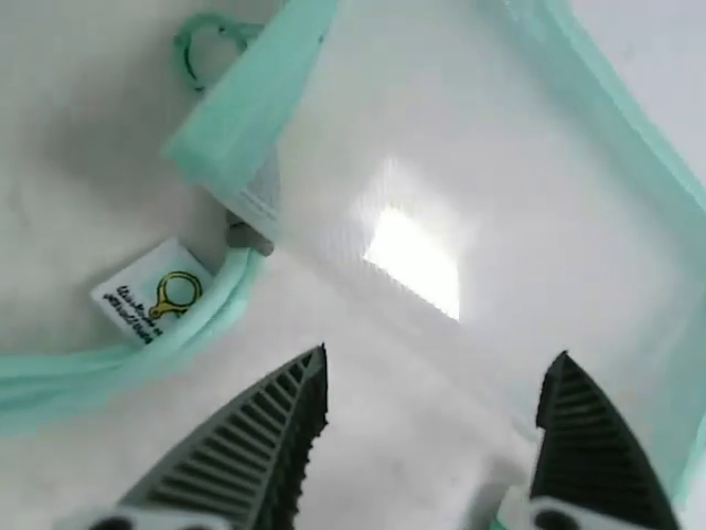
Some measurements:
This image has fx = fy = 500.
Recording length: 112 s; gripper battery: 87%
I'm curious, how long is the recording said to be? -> 112 s
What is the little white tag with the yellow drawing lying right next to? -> The teal cord
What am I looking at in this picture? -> A robot gripper's two dark ridged fingers are held above a pale surface where a see-through item with teal edging, a teal cord and a small white tag are lying.
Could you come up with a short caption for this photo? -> Gripper fingers reaching toward a translucent, teal-trimmed item.
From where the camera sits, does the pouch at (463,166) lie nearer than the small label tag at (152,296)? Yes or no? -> No
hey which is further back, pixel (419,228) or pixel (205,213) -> pixel (419,228)
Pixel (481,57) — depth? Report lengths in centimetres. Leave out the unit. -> 17.7
